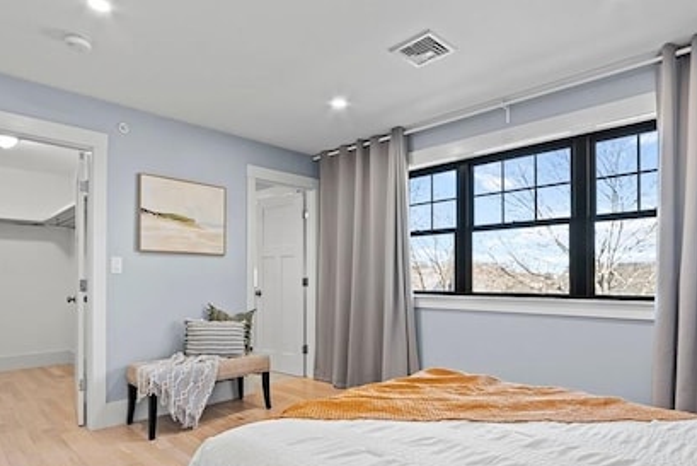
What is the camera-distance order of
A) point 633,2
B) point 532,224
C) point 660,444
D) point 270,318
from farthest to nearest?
point 270,318 > point 532,224 > point 633,2 > point 660,444

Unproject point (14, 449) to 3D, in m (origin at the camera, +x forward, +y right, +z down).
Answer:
(2.68, -2.10, 1.36)

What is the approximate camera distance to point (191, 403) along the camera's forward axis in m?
3.09

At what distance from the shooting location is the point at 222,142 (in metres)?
4.17

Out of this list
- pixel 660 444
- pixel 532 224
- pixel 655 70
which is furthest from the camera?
pixel 532 224

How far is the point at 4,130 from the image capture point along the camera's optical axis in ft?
9.58

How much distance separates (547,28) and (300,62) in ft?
4.49

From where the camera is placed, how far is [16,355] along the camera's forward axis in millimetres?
5113

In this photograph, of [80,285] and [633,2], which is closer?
[633,2]

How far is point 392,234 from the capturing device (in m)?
4.05

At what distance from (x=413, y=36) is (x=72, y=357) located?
542cm

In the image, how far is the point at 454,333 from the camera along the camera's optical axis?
375 cm

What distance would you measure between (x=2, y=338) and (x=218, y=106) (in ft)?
13.1

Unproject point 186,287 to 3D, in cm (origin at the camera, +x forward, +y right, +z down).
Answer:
(380, -137, 47)

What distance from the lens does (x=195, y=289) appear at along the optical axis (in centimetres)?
386

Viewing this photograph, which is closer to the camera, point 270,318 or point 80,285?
point 80,285

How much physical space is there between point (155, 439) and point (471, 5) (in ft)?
10.3

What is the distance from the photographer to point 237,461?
118 cm

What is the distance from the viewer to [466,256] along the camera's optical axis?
12.8 feet

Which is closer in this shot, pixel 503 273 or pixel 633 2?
pixel 633 2

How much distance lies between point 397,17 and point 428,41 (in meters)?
0.30

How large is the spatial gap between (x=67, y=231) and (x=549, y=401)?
602cm

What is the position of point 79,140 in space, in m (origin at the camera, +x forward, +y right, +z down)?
(3.26, -1.90, -0.63)
